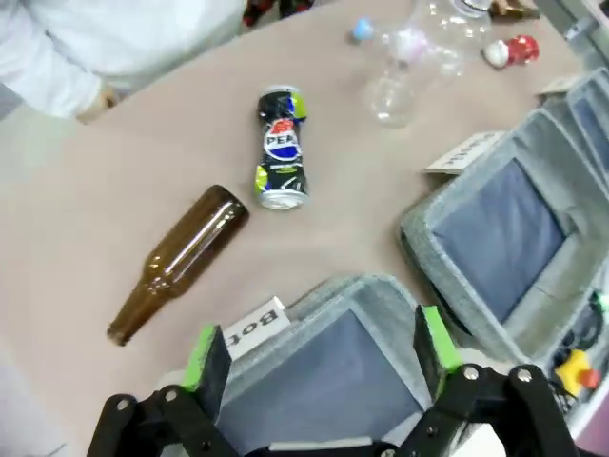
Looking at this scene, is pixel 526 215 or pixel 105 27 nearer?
pixel 105 27

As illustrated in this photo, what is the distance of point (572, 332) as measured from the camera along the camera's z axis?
1.888ft

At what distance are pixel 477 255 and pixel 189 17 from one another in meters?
0.483

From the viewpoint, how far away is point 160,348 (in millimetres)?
341

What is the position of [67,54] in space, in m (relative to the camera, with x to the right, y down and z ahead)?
(-0.292, -0.220, 0.311)

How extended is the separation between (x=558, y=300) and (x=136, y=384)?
21.04 inches

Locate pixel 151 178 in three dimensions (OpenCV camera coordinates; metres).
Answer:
(-0.177, -0.064, 0.370)

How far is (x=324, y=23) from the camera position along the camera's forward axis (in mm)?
447

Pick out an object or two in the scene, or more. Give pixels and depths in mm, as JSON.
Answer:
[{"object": "Bottle bin", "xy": [381, 288], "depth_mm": 326}]

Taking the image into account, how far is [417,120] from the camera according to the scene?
441 millimetres

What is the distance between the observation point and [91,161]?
36.0 centimetres

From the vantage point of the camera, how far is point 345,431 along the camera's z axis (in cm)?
35.2

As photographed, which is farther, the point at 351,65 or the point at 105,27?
the point at 351,65

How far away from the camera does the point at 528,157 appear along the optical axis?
17.55 inches

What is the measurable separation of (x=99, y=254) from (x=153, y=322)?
0.100 metres

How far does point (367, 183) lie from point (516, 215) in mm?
237

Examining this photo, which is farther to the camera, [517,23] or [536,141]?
[517,23]

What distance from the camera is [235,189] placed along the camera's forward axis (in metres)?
0.384
